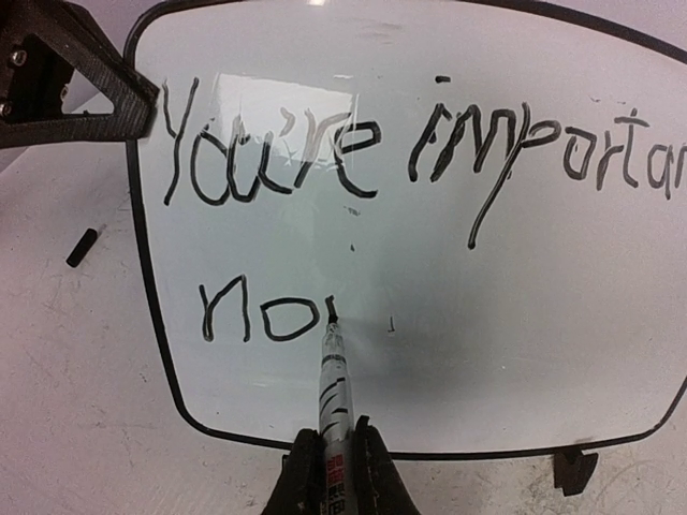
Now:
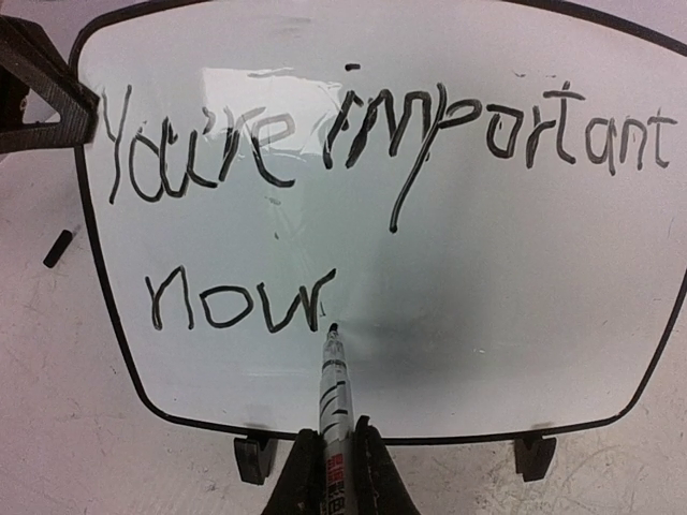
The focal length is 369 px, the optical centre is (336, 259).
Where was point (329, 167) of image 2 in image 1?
[413, 180]
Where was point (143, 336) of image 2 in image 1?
[189, 346]
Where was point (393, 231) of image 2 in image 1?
[471, 247]
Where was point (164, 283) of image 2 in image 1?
[221, 292]
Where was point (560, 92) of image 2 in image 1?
[629, 119]
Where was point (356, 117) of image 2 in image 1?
[444, 130]
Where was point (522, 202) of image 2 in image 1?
[590, 223]
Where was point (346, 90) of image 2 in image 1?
[435, 102]
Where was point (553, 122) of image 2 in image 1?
[621, 147]
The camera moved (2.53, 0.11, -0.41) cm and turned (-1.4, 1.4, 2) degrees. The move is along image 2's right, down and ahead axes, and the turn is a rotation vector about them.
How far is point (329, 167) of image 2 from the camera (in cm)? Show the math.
Same point in image 1: (413, 180)
Lens distortion: small
Without the rotation = (413, 180) rotated by (1.4, -1.4, -2) degrees = (401, 168)
Parallax in x = 401 - 329 = 72 px
Pixels from centre = 401 - 336 = 65 px
Depth = (focal length × move right - pixels from centre × move ahead) / parallax = (369 × 2.53 - 65 × (-0.41)) / 72 = (933.57 - (-26.65)) / 72 = 960.22 / 72 = 13.3 cm
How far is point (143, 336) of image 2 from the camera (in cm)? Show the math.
Same point in image 1: (189, 346)
Lens distortion: too large to triangulate
Estimated depth ≈ 16.5 cm
